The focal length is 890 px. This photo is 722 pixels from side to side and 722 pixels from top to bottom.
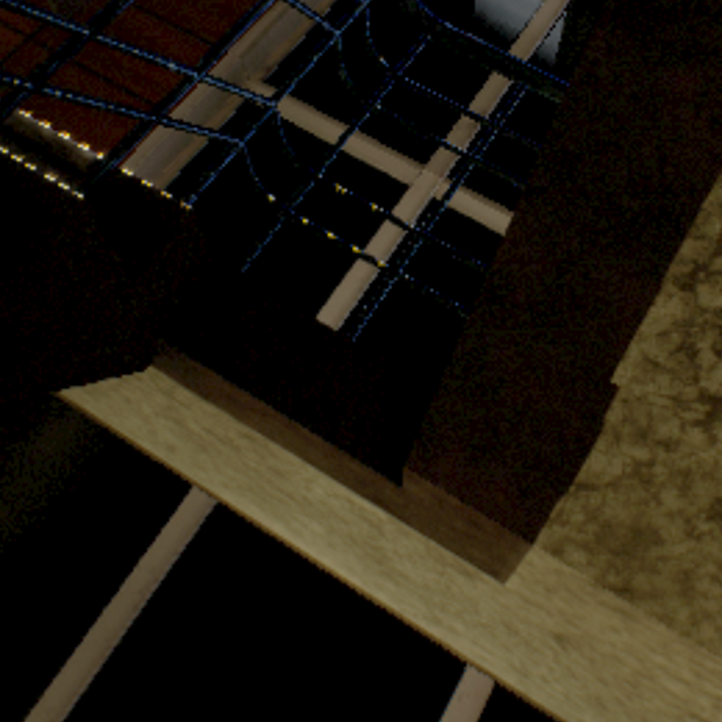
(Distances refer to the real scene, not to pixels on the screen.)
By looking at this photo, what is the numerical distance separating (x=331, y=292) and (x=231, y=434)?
2.22 m

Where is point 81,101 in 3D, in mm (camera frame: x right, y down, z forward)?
(-438, -420, 1418)

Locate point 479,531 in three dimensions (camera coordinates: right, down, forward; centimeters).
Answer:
(23, 30, 170)

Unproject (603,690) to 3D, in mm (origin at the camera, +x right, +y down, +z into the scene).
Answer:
(631, 808, 2400)

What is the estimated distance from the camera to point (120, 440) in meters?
4.30

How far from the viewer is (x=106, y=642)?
396 cm

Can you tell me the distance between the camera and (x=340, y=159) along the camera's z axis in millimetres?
4783

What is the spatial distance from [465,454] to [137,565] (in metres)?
2.82

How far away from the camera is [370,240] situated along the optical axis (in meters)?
4.60

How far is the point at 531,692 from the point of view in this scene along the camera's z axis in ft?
11.0

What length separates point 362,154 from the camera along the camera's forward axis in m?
4.77

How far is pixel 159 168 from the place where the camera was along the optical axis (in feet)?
15.5

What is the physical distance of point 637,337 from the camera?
4.16ft

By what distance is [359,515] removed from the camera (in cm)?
229
